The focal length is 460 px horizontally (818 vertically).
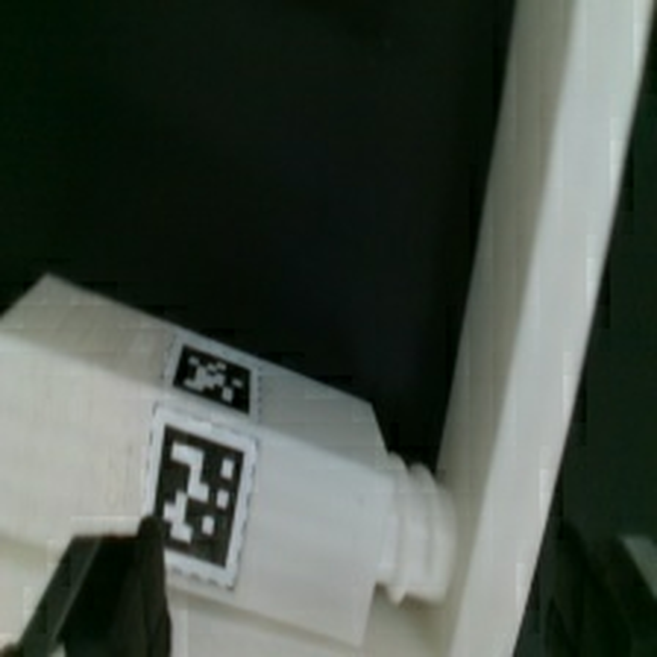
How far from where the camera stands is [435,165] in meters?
0.146

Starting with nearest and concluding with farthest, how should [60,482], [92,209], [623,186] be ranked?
1. [60,482]
2. [92,209]
3. [623,186]

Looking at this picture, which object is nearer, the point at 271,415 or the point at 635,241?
the point at 271,415

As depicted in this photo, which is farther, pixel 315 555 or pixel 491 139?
pixel 491 139

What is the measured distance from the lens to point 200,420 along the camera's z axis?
0.117m

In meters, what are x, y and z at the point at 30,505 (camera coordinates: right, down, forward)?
(-0.074, 0.025, 0.113)

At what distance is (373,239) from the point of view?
14.7 centimetres

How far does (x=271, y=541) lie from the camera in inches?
4.89

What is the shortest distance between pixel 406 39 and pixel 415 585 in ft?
0.301

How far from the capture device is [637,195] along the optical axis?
0.519 feet

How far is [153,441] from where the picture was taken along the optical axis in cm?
11.5

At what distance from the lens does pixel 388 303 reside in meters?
0.151

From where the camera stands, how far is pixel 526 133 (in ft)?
0.432

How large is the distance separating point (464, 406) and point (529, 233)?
38mm

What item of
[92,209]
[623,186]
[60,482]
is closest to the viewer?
[60,482]

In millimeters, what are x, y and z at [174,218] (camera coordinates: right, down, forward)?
(-47, -17, 137)

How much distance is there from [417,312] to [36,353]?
10.7 centimetres

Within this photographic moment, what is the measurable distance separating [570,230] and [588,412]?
0.213 ft

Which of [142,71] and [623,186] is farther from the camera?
[623,186]

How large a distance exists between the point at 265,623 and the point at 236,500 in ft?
0.074

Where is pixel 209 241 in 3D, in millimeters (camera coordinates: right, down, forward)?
(-37, -14, 140)

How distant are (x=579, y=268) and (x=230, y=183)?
0.322 ft

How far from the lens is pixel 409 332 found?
15.3 centimetres
